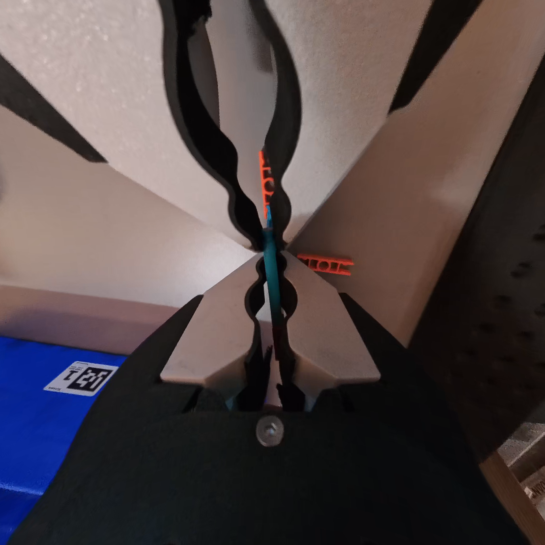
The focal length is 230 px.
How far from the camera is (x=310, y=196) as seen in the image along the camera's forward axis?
6.4 cm

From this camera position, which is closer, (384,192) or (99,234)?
(384,192)

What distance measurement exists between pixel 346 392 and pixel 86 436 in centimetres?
6.3

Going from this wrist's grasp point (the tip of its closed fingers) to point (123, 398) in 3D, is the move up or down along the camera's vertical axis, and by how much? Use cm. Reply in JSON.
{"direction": "down", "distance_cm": 4.8}

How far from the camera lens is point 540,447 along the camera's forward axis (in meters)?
1.404

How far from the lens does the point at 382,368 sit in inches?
2.59

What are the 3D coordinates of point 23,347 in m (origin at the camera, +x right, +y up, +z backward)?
(-0.229, -0.069, -0.211)

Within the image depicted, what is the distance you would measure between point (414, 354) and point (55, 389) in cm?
27.6

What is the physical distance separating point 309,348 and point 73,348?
249 mm

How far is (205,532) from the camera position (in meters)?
0.037

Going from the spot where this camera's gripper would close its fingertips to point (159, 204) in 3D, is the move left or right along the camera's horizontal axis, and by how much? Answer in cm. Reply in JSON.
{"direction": "left", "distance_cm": 7.5}

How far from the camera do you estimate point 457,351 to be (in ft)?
0.513

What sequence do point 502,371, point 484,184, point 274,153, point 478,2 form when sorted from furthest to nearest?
point 502,371
point 484,184
point 274,153
point 478,2

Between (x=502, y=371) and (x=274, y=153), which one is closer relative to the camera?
(x=274, y=153)

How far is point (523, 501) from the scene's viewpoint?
0.398 metres

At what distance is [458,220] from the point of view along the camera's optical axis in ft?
0.451

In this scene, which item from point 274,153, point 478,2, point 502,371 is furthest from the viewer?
point 502,371

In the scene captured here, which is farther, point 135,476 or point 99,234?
point 99,234

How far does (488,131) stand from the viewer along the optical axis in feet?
0.386

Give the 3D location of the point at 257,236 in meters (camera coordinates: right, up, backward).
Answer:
(-0.006, 0.013, -0.084)

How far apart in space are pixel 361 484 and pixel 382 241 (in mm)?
133

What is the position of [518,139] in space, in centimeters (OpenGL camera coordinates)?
(12.1, 6.5, -11.2)

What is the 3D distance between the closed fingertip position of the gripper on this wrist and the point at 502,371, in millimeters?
179

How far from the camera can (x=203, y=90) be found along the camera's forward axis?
71 mm

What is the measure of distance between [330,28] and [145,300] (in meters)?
0.200

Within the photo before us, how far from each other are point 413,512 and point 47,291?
0.870 ft

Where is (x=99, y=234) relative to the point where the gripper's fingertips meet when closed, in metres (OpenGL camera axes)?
(-0.125, 0.012, -0.014)
